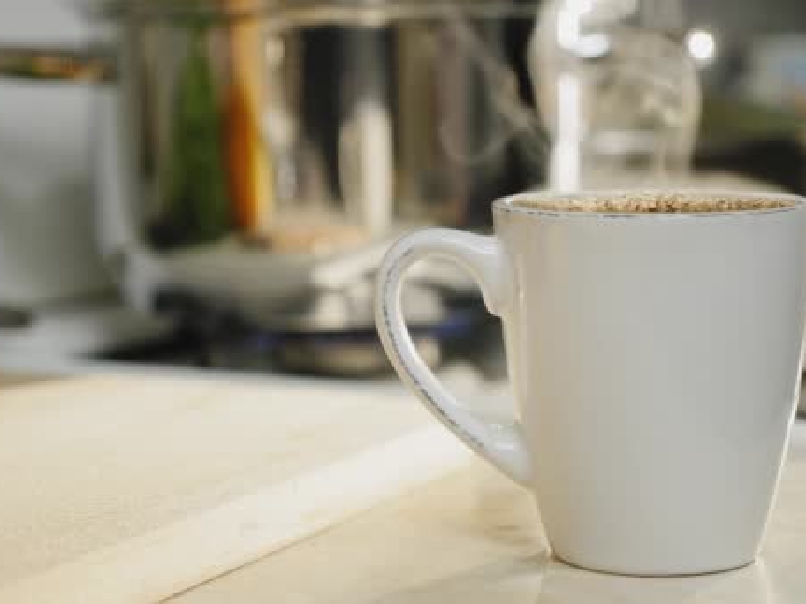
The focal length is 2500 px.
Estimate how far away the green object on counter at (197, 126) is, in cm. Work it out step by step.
Edge pixels: (194, 33), (194, 244)
Real size: about 9.2 cm
Size in pixels = 244 - 33 = 211 px
Depth = focal length * real size / size in pixels = 2500 * 9.2 / 211 = 109.0 cm
